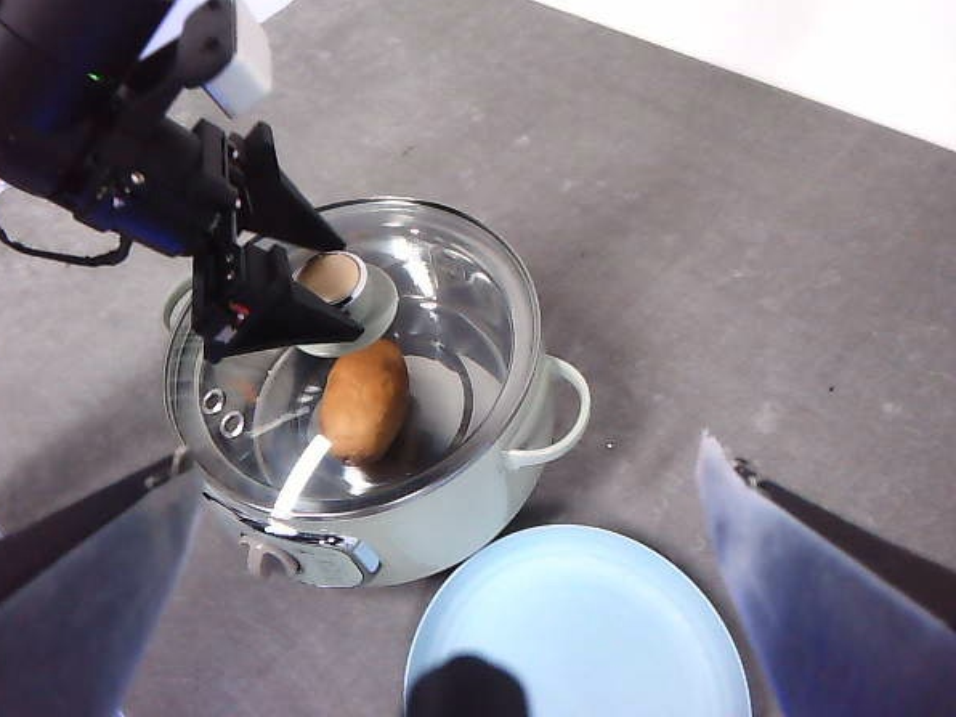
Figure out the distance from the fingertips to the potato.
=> ~13 inches
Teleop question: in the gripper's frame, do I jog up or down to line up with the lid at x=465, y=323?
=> down
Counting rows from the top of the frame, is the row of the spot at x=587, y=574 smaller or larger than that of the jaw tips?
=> larger
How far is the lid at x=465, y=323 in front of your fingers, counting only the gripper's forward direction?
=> ~15 inches
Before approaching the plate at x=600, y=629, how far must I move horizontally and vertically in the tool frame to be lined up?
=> 4 inches to the right, 11 inches down
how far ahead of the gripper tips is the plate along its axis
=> ~10 inches
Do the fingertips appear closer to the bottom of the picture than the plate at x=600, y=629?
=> no
